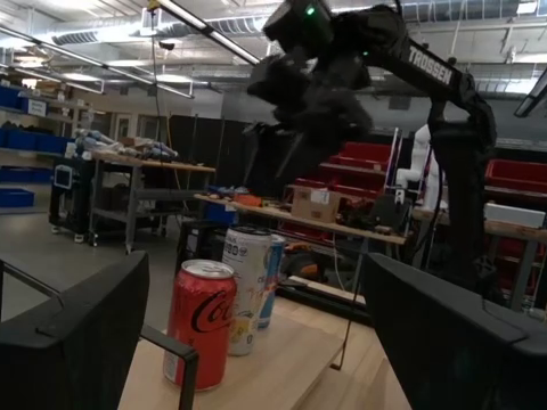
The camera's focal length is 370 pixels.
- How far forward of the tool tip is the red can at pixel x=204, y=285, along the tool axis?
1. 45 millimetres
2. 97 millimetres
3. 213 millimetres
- 3.
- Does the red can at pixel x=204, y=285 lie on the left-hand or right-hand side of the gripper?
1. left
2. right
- 1.
